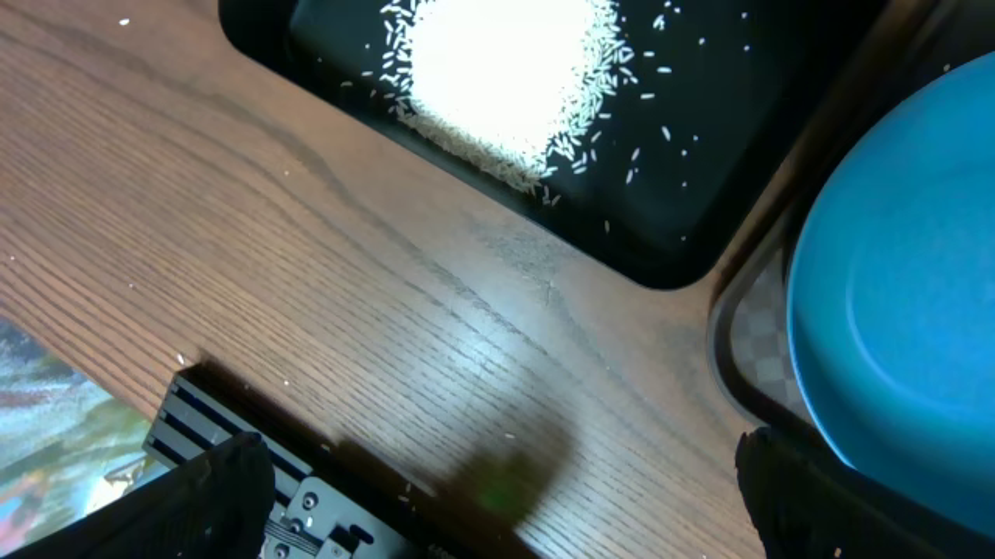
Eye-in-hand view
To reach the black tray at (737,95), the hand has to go right.
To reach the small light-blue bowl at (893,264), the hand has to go right.
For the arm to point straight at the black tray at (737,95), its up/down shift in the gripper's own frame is 0.05 meters up.
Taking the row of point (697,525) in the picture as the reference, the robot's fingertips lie above it.
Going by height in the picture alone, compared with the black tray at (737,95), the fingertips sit lower.
